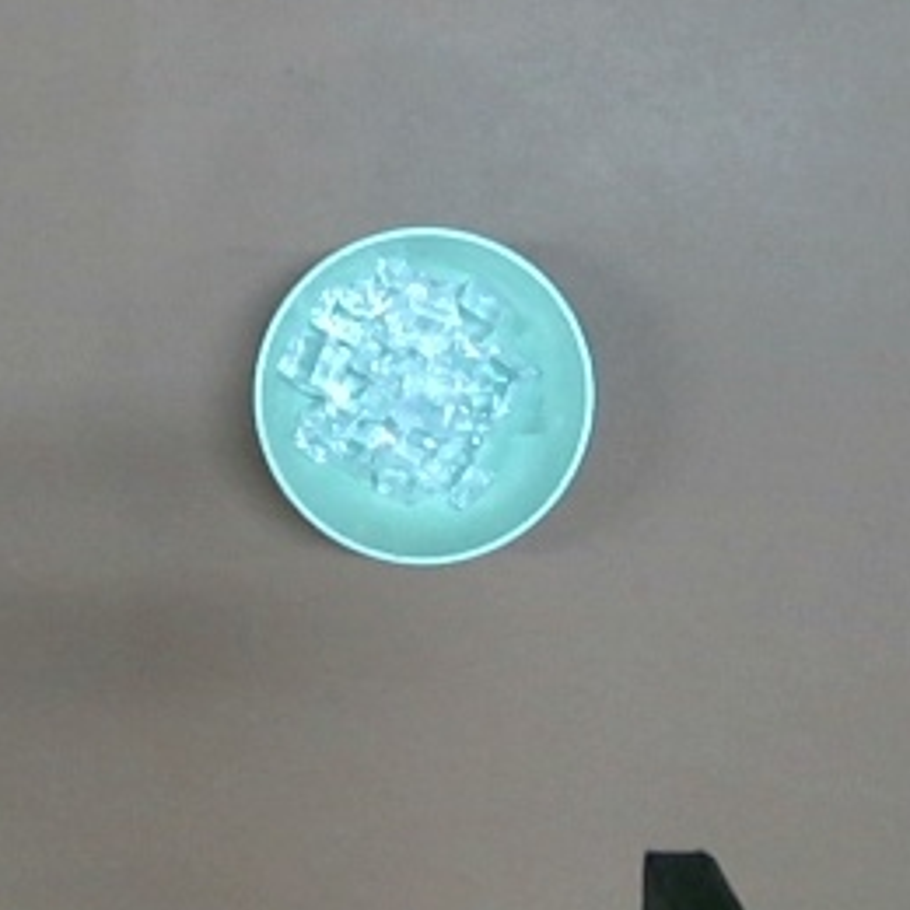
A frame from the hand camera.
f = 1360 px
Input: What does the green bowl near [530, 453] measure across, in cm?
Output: 13.5 centimetres
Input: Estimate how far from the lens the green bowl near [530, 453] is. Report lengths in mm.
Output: 560 millimetres
